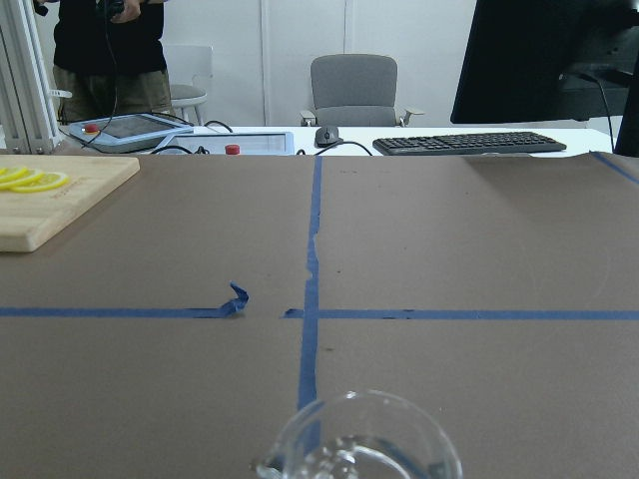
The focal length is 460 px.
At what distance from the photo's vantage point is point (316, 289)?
1.129 feet

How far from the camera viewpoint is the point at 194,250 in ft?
1.310

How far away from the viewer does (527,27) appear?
2.181ft

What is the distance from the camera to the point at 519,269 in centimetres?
37.6

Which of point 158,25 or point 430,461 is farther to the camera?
point 158,25

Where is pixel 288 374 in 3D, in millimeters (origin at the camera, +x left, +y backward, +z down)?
(18, -262, 78)

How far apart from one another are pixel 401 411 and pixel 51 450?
0.167 m

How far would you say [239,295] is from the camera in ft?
1.076

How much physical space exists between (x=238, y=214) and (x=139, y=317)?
18.6 cm

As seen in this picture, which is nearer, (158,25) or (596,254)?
(596,254)

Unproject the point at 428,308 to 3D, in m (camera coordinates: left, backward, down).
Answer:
(-0.076, -0.324, 0.050)

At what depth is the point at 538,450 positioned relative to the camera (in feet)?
0.713

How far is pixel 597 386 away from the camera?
255mm

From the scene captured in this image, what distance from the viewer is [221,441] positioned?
0.721 ft

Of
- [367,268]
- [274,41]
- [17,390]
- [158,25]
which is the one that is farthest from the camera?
[274,41]

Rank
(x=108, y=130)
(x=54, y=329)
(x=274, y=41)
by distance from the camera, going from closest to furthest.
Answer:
(x=54, y=329) < (x=108, y=130) < (x=274, y=41)

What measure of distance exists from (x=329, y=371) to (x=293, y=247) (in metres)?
0.161

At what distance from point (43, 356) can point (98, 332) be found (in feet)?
0.107

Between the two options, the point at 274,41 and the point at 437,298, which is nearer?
the point at 437,298

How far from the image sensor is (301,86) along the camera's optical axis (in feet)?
8.085

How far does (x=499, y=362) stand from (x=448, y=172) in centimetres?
37.9

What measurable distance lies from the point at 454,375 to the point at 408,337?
4.0 cm

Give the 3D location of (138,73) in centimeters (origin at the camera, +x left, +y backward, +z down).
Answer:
(62.9, -159.1, -56.8)
